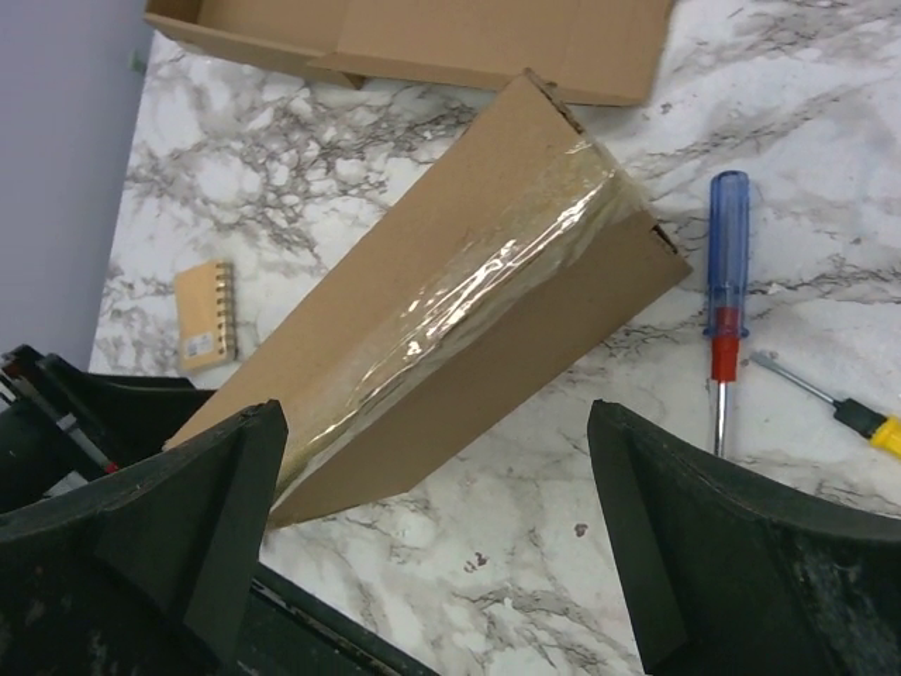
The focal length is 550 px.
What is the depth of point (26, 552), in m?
0.060
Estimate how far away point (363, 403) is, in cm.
22.4
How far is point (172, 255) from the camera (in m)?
0.620
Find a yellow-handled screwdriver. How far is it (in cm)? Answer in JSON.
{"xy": [880, 428], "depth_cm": 26.8}
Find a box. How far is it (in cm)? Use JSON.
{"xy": [596, 48], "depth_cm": 36.2}
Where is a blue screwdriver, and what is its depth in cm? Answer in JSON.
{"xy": [729, 189], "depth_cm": 31.2}
